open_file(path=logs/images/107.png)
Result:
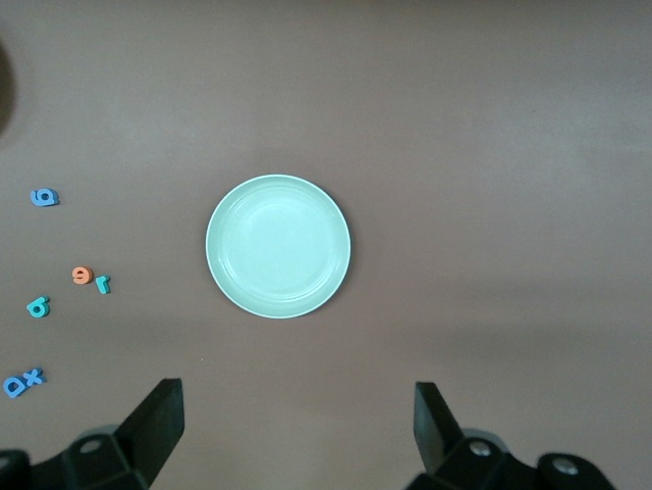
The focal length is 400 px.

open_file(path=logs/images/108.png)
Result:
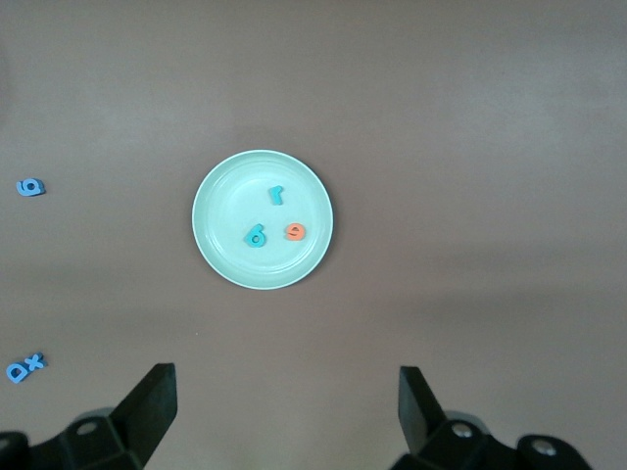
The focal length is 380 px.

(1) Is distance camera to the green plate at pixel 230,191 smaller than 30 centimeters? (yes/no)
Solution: no
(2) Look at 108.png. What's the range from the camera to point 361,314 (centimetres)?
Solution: Depth: 58.1 centimeters.
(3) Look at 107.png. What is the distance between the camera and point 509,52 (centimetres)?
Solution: That's 51.6 centimeters.
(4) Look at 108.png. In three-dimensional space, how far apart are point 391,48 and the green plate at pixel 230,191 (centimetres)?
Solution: The distance is about 29.8 centimeters.
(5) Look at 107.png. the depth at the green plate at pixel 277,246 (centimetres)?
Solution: Depth: 55.8 centimeters.
